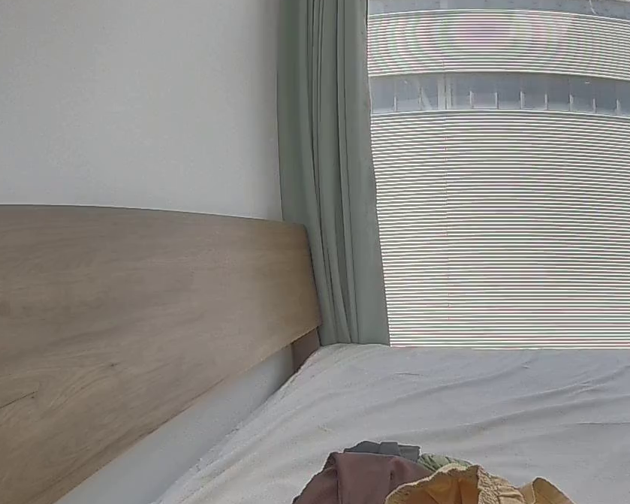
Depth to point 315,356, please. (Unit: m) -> About 1.36 m.
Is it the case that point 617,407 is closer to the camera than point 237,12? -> Yep.
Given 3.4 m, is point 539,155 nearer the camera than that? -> Yep.
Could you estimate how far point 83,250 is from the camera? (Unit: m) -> About 0.62 m.
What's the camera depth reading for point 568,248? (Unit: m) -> About 1.33 m.
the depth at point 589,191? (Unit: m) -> About 1.31 m.
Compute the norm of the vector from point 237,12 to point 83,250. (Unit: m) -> About 0.97 m.
